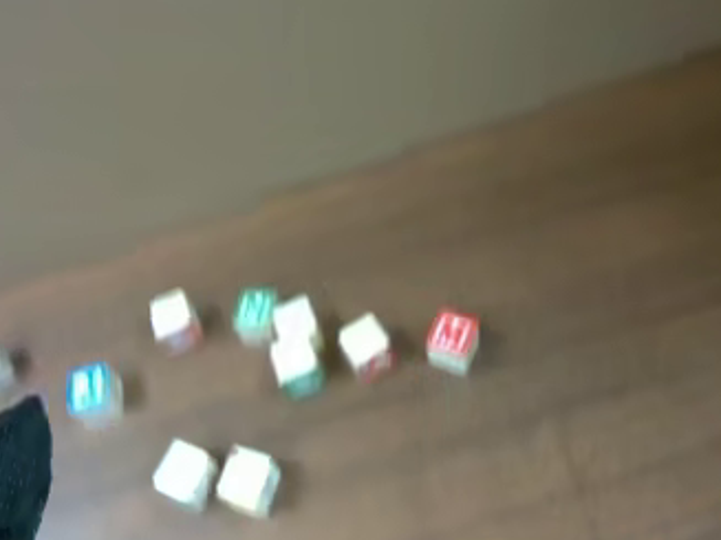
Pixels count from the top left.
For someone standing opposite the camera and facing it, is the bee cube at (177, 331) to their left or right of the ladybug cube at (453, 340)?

right

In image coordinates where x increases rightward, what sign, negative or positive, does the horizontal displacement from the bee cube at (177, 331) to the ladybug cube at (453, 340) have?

positive

